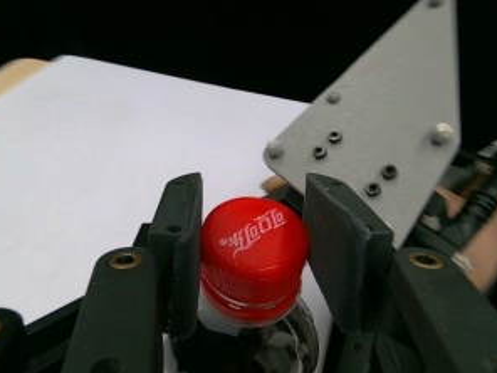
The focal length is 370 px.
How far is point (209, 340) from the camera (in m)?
0.105
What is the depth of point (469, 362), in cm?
5.0
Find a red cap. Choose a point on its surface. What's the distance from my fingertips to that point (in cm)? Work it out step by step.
Where the fingertips would meet: at (261, 208), depth ≈ 11.2 cm
Red cap: at (254, 234), depth ≈ 9.6 cm
Ahead = object depth − fingertip depth = 9.6 − 11.2 = -1.6 cm
Right of the fingertips ≈ -0.3 cm
Down from the fingertips ≈ 0.7 cm
Straight-line distance = √(ahead² + right² + down²) = √((-1.6)² + (-0.3)² + 0.7²) = 1.8 cm
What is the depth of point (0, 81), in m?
0.567
